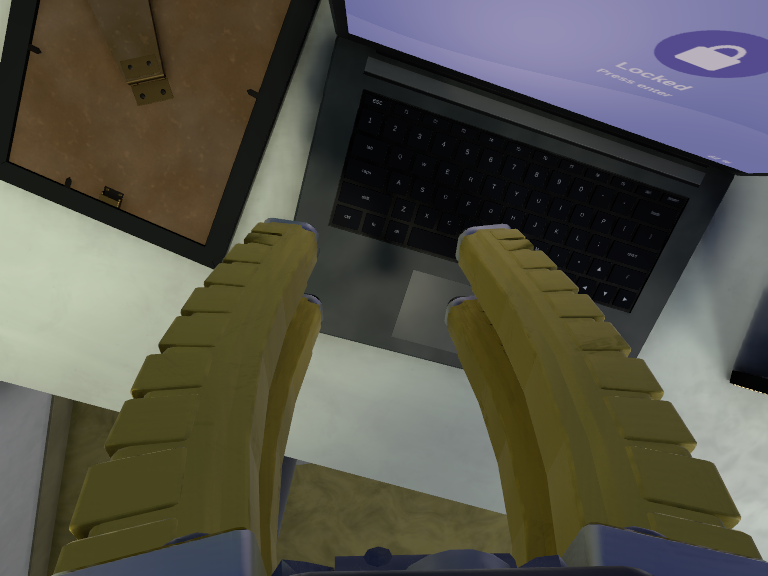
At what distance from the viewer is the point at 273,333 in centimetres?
9.4

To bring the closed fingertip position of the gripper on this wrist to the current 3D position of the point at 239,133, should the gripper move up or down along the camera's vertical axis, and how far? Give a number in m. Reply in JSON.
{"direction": "up", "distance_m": 0.119}

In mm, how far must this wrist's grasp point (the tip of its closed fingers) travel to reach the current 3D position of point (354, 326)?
220

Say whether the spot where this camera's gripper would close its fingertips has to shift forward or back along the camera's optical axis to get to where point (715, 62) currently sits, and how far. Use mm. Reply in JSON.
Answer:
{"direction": "forward", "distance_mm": 21}

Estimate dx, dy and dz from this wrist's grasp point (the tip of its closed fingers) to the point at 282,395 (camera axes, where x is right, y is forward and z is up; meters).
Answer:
(-0.030, -0.033, -0.032)

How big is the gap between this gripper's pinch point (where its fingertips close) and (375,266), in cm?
20.0

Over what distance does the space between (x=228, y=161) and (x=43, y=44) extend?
14.7cm

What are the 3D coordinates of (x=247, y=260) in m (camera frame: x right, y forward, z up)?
(-0.038, 0.112, 0.008)

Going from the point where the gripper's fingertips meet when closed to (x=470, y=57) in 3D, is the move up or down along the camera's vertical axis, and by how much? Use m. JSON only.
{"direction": "up", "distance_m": 0.141}

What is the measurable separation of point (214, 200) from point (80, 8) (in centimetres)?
15.4

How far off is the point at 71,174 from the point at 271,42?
0.621 feet

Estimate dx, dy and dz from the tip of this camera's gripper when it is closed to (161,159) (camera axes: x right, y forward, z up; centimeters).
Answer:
(-17.6, 16.9, 10.0)

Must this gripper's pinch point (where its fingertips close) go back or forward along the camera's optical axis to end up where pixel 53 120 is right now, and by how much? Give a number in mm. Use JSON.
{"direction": "forward", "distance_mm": 158}

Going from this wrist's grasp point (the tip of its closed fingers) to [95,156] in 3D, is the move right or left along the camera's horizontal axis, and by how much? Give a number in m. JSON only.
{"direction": "left", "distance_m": 0.227}

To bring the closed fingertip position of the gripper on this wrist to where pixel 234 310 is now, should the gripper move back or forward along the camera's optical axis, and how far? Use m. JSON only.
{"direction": "back", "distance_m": 0.052}

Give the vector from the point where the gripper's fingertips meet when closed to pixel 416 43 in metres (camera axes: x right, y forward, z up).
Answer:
(0.019, 0.106, 0.153)

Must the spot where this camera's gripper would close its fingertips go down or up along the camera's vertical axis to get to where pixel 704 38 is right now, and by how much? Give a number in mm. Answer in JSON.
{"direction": "up", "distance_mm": 94}

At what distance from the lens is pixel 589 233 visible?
0.343 metres

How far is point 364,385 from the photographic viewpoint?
1.312 ft

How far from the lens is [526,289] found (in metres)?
0.108
